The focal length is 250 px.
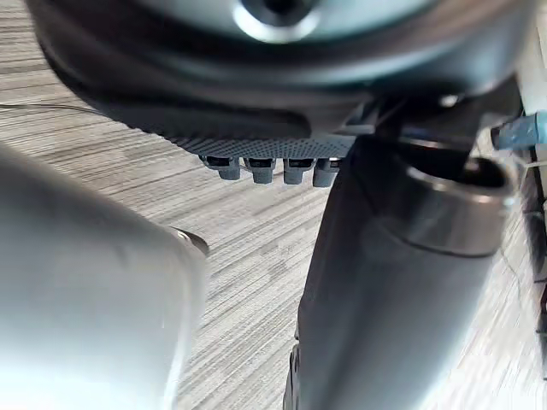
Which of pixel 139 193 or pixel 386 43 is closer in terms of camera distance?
pixel 386 43

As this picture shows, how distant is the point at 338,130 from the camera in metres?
0.048

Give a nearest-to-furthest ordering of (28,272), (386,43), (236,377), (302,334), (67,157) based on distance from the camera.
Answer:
(386,43) → (302,334) → (28,272) → (67,157) → (236,377)

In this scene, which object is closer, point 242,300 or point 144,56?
point 144,56

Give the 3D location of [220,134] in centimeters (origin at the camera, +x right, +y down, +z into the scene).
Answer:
(-1.3, -1.8, 5.2)

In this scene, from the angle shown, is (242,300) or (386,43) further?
(242,300)

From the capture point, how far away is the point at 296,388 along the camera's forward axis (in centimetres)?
7.9

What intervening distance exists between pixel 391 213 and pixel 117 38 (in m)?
0.049

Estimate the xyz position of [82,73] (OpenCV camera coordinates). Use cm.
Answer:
(-3.4, -2.4, 4.2)

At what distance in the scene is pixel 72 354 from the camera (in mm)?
136

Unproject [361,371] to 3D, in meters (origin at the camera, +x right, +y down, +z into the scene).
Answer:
(0.017, 0.033, 0.056)

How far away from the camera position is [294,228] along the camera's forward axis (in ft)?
2.520

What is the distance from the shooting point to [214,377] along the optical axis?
621 mm

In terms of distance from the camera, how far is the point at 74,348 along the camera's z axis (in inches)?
5.46

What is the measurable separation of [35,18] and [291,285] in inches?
29.92

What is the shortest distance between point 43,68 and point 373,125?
2.265 ft

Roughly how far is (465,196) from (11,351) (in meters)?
0.171

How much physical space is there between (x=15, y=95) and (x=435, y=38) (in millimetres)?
687

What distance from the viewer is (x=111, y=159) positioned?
519 mm

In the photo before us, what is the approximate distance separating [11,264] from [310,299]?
157mm

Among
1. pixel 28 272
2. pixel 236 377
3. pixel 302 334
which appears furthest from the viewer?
pixel 236 377

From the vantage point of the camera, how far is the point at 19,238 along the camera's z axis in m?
0.140

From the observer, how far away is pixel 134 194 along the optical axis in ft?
1.764
